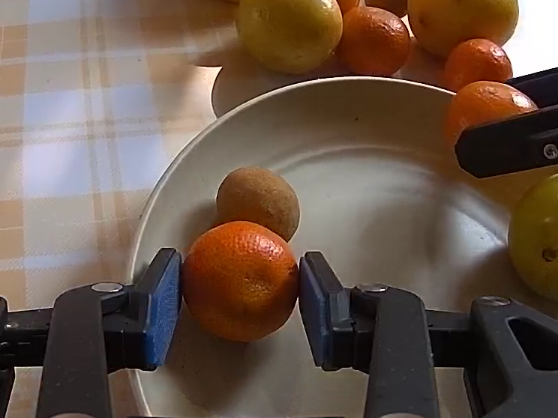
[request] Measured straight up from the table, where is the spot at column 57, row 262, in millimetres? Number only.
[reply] 0
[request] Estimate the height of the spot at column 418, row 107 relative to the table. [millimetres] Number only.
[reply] 21
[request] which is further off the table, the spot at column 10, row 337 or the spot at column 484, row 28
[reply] spot at column 10, row 337
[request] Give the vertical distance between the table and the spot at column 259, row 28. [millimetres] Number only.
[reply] 26
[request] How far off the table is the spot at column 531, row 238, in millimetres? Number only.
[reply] 29
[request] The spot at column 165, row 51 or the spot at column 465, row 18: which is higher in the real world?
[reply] spot at column 465, row 18
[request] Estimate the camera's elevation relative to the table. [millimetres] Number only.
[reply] 171
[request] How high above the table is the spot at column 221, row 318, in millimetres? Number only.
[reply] 35
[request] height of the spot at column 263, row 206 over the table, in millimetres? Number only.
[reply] 32
